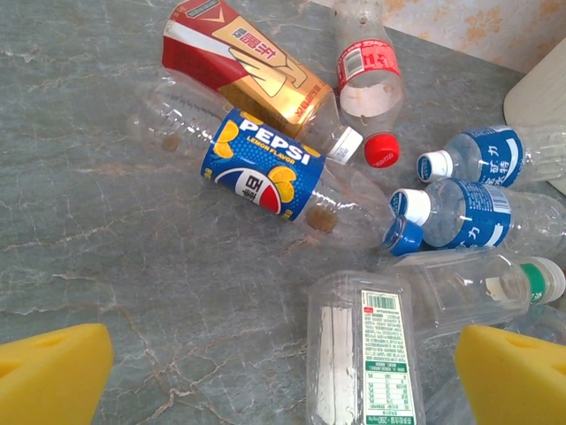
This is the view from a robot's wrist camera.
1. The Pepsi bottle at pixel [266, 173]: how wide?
About 5.3 cm.
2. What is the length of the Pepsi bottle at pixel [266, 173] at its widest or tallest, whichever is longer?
About 23.1 cm.
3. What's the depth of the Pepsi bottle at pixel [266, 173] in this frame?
About 23.7 cm.
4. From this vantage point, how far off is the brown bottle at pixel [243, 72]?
About 26.9 cm.
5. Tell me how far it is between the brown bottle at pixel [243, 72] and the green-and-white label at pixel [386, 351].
About 21.9 cm.
